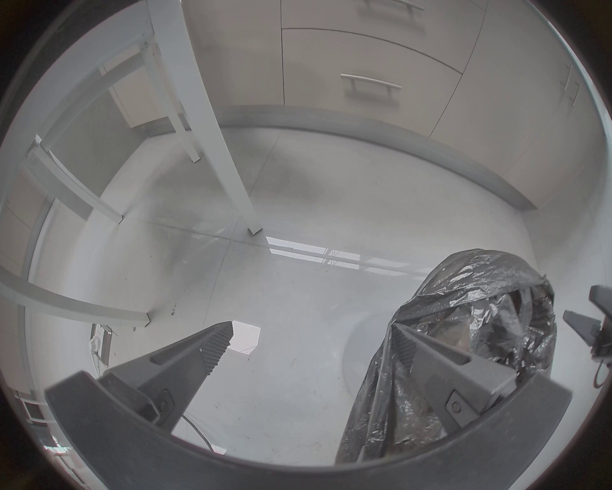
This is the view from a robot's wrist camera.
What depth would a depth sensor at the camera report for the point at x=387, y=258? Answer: 338 millimeters.
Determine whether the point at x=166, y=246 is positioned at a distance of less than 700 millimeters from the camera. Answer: Yes.
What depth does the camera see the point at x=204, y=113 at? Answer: 120 millimeters.
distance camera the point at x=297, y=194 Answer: 399 millimeters.
